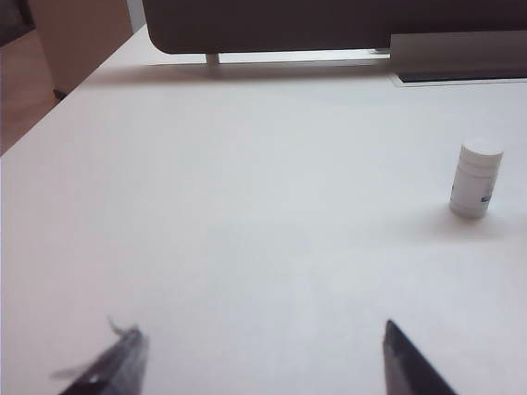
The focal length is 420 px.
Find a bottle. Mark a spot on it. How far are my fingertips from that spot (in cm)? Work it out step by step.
Where the fingertips would meet: pixel (263, 342), depth ≈ 9.5 cm
Bottle: pixel (480, 156), depth ≈ 34.0 cm
Forward = object depth − fingertip depth = 34.0 − 9.5 = 24.5 cm
Right of the fingertips ≈ 15.1 cm
Down from the fingertips ≈ -5.2 cm
Distance = √(forward² + right² + down²) = √(24.5² + 15.1² + (-5.2)²) = 29.2 cm
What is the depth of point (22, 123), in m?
2.28
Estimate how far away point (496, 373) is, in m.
0.24
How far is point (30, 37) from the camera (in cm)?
386.1
